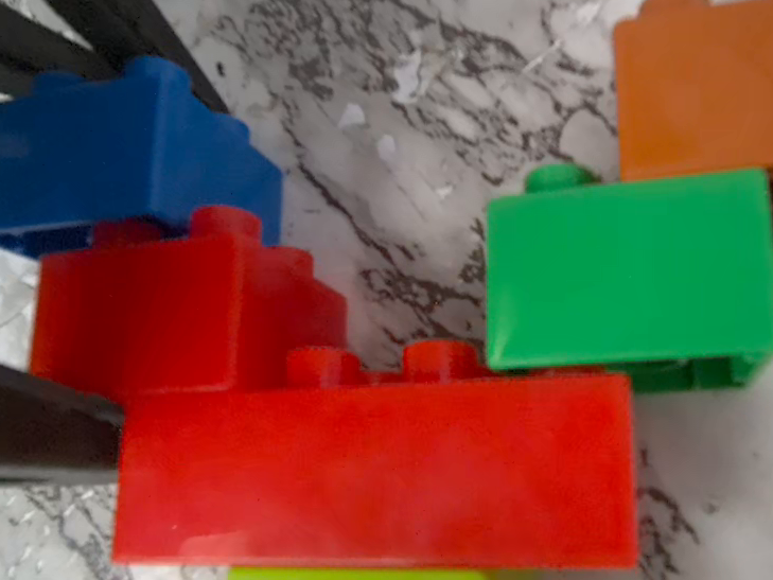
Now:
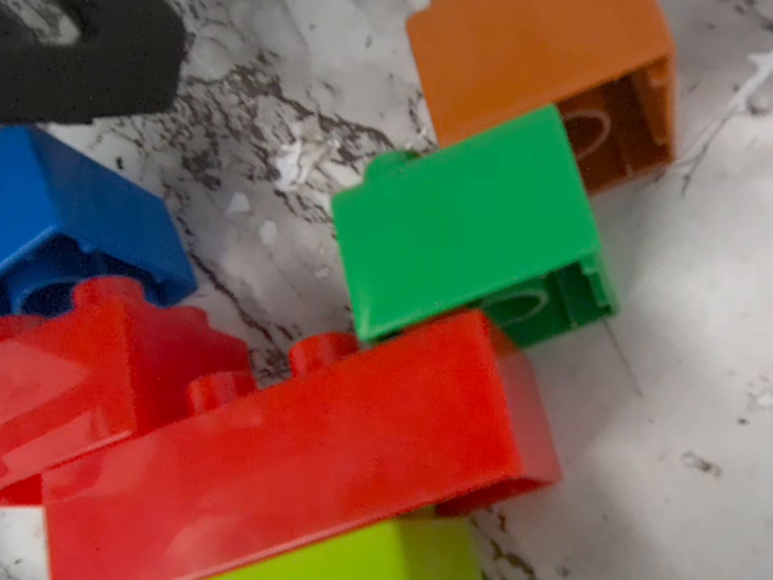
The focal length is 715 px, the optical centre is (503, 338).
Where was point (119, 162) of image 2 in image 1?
[220, 69]
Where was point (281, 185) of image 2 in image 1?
[399, 96]
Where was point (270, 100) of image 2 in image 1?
[386, 5]
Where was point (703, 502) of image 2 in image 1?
out of view
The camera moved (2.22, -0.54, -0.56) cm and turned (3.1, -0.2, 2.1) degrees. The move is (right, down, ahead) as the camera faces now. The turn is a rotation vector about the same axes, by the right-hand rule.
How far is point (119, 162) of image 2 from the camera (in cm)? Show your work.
Match in image 1: (220, 69)
Lens distortion: small, but non-square pixels can throw off triangulation
Depth by eye ~ 14.2 cm
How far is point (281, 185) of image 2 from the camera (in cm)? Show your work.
Match in image 1: (399, 96)
Lens distortion: small, but non-square pixels can throw off triangulation
Depth by eye ~ 13.3 cm
